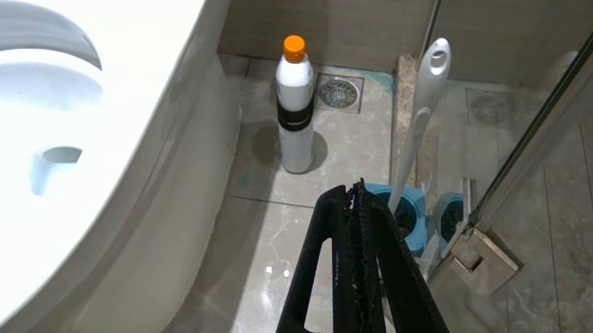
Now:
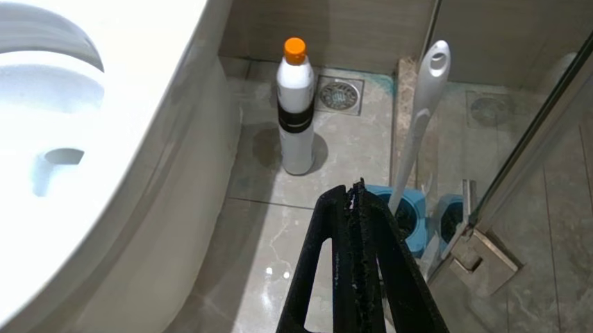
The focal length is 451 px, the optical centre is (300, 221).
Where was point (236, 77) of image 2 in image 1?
[235, 75]
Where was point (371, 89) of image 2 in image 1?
[371, 87]
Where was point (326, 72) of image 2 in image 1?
[326, 70]
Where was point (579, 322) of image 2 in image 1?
[579, 320]
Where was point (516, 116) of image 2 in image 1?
[517, 113]
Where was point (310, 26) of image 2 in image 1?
[310, 23]
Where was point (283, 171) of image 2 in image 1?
[283, 169]
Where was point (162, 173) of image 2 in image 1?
[161, 172]
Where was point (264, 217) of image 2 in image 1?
[263, 215]
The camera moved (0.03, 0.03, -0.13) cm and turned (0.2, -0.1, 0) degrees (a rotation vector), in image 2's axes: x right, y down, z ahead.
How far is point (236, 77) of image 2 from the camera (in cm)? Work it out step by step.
In image 1: (235, 75)
Lens distortion: small
With the camera's turn undone = (235, 75) rotated by (-0.2, 0.1, 0) degrees = (236, 77)
Shift in x = 236 - 236 = 0 px, too small to triangulate
Depth: about 92.6 cm
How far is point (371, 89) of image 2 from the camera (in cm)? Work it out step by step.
In image 1: (371, 87)
Lens distortion: small
With the camera's turn undone = (371, 87) rotated by (-0.2, 0.1, 0) degrees = (372, 89)
Shift in x = 372 - 371 = 1 px, too small to triangulate
Depth: about 92.5 cm
